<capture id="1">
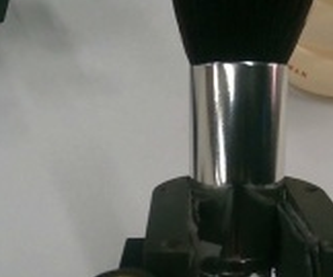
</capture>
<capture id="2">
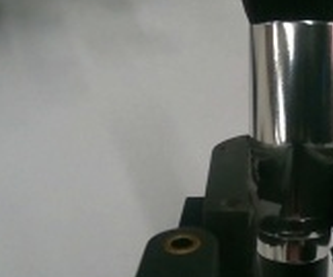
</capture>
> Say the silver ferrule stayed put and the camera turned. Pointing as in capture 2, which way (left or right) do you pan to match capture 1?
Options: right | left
right
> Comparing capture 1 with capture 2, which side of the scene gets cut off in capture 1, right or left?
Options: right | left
left
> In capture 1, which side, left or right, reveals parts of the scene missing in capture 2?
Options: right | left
right
